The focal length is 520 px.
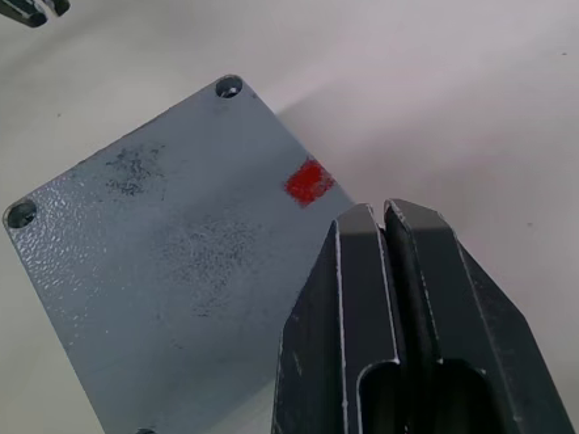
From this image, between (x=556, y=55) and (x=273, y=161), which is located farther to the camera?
(x=556, y=55)

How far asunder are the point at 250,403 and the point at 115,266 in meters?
0.046

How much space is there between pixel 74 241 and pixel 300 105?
0.350 ft

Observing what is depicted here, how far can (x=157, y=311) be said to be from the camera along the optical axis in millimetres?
119

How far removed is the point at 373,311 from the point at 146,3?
0.225 m

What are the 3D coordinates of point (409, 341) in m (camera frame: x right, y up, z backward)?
(0.016, -0.016, -0.067)

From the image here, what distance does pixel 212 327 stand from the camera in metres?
0.115

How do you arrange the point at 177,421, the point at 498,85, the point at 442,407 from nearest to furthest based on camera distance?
the point at 442,407 < the point at 177,421 < the point at 498,85

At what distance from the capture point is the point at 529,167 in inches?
6.89

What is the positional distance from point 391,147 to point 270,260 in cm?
8.8

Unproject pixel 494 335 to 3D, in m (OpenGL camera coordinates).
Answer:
(0.025, -0.015, -0.062)

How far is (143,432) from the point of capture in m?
0.107

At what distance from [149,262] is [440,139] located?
115 mm

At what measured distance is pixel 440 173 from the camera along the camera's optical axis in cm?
18.0

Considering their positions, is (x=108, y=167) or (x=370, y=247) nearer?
(x=370, y=247)

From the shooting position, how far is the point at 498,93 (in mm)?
192

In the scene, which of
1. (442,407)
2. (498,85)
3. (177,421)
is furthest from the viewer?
(498,85)

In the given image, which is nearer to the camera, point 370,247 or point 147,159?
point 370,247

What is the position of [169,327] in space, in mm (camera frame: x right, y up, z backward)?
(-26, -24, -117)

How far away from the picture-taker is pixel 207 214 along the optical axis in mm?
129

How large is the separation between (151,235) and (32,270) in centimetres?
2.9

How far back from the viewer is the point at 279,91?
210 mm

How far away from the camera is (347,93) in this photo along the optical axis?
0.670ft
